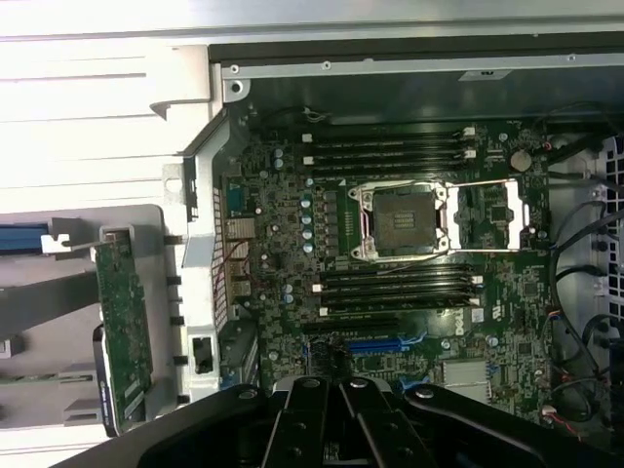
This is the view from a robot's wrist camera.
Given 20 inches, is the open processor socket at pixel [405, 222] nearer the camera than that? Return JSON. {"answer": true}
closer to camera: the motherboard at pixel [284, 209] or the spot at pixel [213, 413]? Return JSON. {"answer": "spot at pixel [213, 413]"}
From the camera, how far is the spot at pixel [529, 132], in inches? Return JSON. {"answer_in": 14.3}
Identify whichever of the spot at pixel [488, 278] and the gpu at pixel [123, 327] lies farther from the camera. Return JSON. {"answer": "spot at pixel [488, 278]"}
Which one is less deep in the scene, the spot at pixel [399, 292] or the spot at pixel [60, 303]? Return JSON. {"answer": "spot at pixel [60, 303]"}
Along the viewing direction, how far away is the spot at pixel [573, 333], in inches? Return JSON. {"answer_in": 13.8}
